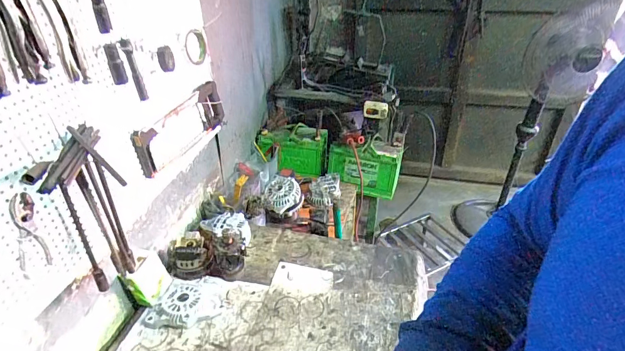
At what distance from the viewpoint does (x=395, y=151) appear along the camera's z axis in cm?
157.5

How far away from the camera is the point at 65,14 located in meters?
0.59

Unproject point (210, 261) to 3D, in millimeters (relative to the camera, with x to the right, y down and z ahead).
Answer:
(-282, 237, 1003)

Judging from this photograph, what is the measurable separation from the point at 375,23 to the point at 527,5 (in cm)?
70.2

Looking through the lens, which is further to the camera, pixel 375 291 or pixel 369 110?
pixel 369 110

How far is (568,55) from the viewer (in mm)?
1451

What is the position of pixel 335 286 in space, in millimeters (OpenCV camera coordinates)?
(64, 310, 1016)

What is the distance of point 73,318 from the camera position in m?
0.77

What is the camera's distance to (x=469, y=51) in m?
2.03

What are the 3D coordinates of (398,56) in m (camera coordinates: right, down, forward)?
(0.485, -0.672, 2.040)

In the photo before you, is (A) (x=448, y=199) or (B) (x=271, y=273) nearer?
(B) (x=271, y=273)

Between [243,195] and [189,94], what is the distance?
1.343 ft

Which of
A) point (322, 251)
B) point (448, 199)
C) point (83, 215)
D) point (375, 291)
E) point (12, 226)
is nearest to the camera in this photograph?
point (12, 226)

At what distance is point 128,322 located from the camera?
0.94 meters

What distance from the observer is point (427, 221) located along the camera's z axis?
5.889 feet

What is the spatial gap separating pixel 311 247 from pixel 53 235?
0.68 m

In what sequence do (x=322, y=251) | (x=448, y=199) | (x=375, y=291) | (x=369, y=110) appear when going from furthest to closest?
1. (x=448, y=199)
2. (x=369, y=110)
3. (x=322, y=251)
4. (x=375, y=291)

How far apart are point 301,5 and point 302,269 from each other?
1298 mm

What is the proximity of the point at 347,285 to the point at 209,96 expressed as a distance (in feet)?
2.24

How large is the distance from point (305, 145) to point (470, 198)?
1220mm

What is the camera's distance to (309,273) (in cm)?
104.7

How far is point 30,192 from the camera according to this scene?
23.52 inches

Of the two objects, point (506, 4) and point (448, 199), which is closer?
point (506, 4)
